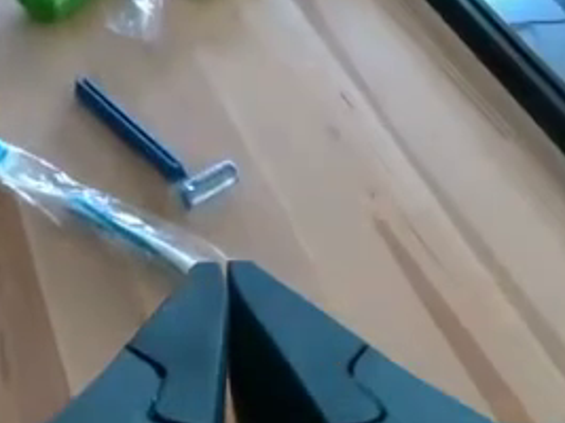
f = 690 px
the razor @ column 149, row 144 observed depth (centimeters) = 38
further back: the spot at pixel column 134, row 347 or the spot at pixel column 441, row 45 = spot at pixel column 441, row 45
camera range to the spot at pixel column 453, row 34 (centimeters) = 49
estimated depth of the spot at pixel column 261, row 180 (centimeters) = 39
